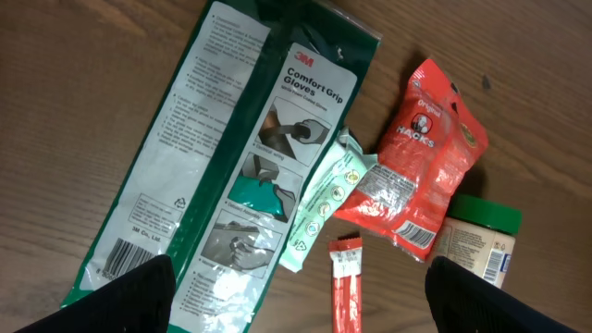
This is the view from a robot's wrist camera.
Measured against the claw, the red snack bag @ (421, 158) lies right.
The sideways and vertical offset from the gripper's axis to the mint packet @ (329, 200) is 2.7 centimeters to the right and 6.6 centimeters down.
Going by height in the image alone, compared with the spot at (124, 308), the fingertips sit higher.
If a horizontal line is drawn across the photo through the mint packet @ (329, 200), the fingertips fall below it.
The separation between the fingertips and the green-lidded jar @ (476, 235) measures 23.5 centimeters.
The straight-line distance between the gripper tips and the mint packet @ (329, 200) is 16.3 centimeters.
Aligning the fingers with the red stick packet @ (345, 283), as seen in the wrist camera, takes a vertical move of 15.6 centimeters down.
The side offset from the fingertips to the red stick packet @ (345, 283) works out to 4.6 centimeters to the right.
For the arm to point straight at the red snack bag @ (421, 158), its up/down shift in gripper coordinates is 3.7 centimeters down.
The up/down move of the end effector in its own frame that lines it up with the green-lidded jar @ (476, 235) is 9.9 centimeters down.
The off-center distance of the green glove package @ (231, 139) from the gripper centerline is 5.0 centimeters to the left.
